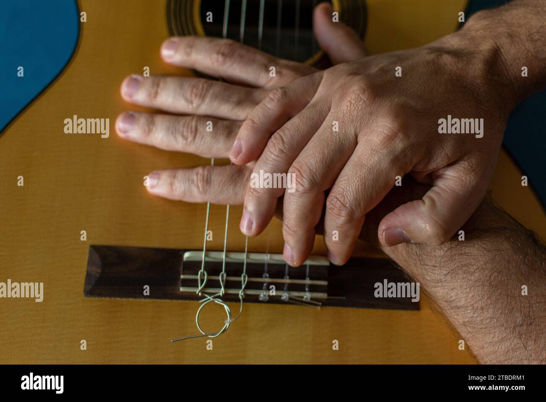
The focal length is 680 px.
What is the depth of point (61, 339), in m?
0.368
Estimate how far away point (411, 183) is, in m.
0.384
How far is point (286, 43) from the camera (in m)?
0.513
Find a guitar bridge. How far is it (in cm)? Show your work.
Pixel: (261, 278)
Opposite edges: (89, 269), (408, 280)
Apparent span = √((408 - 89)² + (280 - 269)²) = 319 px
Physical span ≈ 18.2 cm
Depth = focal length × physical span / apparent span = 680 × 18.2 / 319 = 38.8 cm
